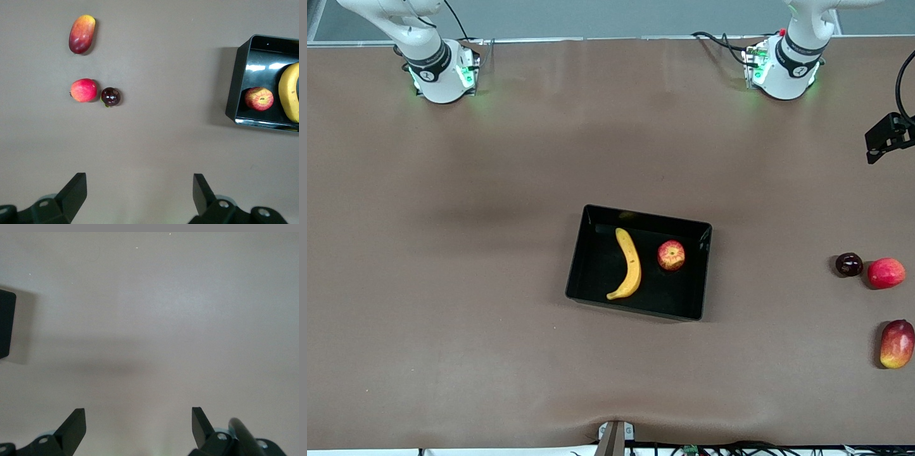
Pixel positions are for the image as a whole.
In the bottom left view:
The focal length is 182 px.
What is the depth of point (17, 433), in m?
0.685
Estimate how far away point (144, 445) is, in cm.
68.8
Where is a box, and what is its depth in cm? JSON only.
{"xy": [6, 323], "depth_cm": 58.0}
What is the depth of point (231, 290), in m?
0.596
